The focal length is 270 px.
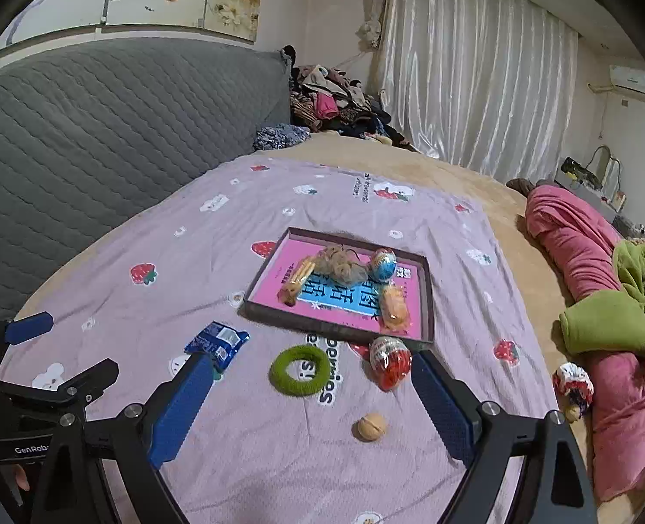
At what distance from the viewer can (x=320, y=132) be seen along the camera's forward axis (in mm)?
1715

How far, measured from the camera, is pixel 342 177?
2.993 ft

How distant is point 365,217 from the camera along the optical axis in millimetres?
692

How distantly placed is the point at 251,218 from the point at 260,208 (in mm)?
53

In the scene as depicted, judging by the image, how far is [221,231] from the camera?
1.910 feet

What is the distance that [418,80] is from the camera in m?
1.949

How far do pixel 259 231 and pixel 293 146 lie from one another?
2.927ft

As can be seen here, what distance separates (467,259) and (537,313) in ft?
0.769

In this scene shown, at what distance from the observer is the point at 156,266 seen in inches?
18.14

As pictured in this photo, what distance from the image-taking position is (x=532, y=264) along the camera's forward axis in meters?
0.643

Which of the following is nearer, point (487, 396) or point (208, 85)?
point (487, 396)

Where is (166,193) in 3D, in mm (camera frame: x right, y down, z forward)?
(-523, -241, 767)

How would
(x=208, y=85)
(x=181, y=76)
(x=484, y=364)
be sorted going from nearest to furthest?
(x=484, y=364) → (x=181, y=76) → (x=208, y=85)

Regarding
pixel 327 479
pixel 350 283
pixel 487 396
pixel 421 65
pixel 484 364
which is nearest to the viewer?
pixel 327 479

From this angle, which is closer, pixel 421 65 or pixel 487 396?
pixel 487 396

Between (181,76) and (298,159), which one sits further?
(298,159)

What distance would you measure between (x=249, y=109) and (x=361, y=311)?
1204 mm

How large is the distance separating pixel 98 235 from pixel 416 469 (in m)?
0.841

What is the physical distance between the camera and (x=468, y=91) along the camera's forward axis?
6.197 ft

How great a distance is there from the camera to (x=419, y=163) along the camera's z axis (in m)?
1.317

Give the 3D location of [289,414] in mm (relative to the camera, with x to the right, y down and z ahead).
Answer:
(-40, 186, 285)

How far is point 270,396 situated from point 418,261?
40.5 cm

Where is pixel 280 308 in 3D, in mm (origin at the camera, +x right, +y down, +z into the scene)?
(-69, 77, 432)
